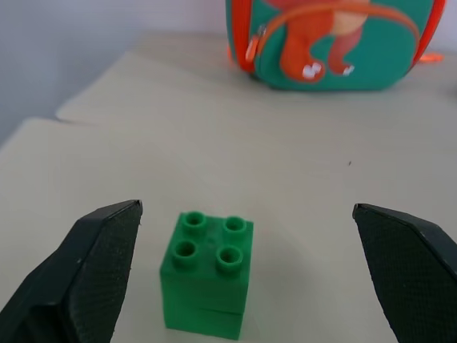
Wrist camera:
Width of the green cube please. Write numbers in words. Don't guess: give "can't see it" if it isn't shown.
three centimetres

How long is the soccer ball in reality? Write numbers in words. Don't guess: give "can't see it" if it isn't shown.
can't see it

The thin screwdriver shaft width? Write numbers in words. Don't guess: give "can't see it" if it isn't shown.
can't see it

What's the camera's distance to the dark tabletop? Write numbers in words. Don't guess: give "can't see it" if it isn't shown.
can't see it

